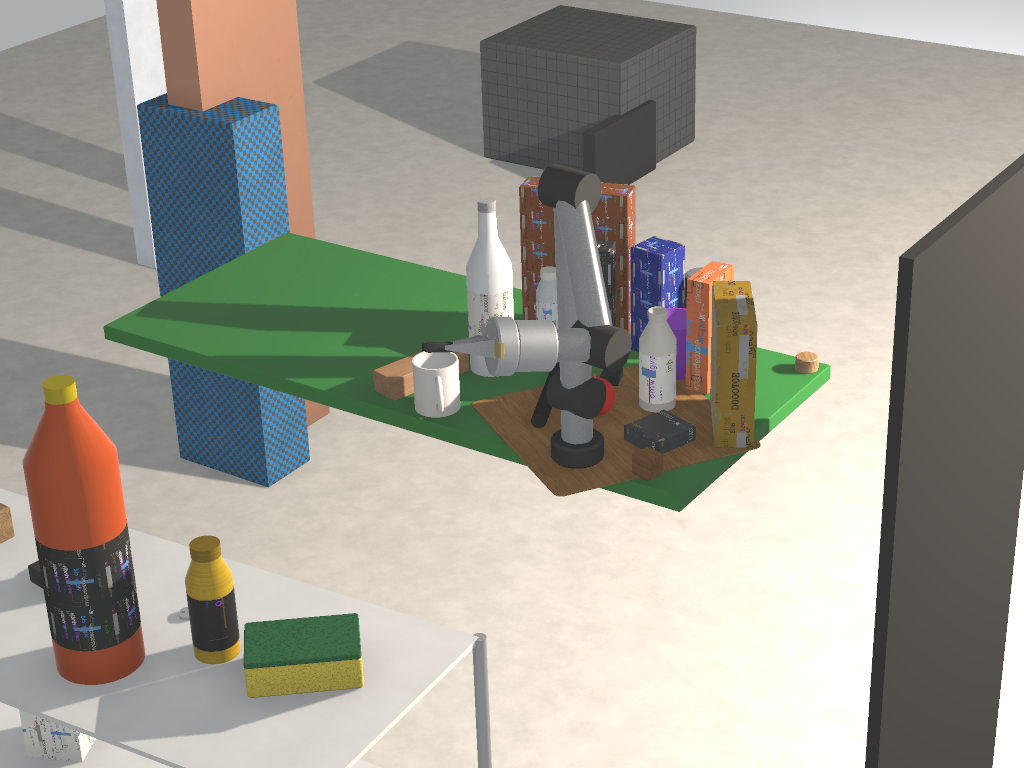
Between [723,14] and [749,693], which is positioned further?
[723,14]

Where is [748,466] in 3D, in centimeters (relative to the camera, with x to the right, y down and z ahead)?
(54.8, 19.1, 440.3)

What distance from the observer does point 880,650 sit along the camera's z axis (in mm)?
2691

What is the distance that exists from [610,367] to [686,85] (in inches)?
149.15

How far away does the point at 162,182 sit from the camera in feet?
13.691

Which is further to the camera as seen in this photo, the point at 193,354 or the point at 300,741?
the point at 193,354

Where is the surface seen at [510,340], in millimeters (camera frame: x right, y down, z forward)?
(-2, -59, 2568)

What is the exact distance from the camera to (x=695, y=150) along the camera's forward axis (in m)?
6.322

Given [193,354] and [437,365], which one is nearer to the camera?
[437,365]

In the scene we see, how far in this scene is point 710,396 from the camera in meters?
3.057

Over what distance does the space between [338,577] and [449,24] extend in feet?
13.675

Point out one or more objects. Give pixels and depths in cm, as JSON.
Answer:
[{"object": "cylinder", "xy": [806, 362], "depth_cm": 313.8}, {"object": "mug", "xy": [436, 384], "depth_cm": 299.7}]

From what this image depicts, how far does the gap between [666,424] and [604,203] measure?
44.9cm

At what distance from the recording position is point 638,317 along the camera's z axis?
3.212 m

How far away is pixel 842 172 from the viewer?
6097mm

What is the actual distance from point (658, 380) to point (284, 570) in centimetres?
133.3

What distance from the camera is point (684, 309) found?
3.157 m

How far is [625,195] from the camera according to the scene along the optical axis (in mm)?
3177
